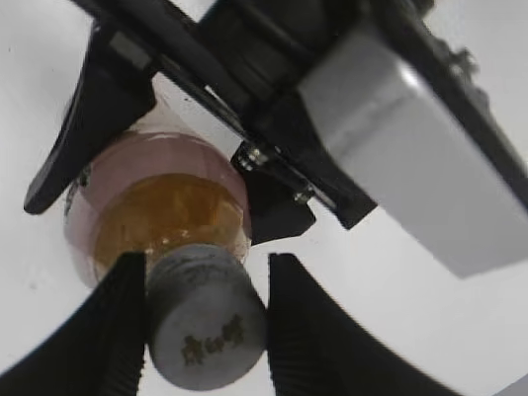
estimated depth of the cap at <207, 333> ... 0.112 m
